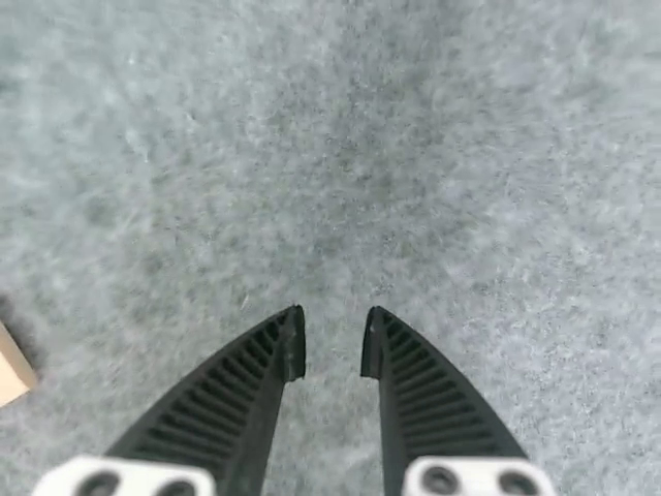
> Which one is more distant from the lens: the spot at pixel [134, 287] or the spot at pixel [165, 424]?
spot at pixel [134, 287]
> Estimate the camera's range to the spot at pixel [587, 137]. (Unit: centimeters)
18.9
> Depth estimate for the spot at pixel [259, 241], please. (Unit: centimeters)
18.0
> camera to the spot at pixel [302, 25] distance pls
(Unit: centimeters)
17.7
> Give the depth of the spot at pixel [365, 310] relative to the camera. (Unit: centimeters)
18.4
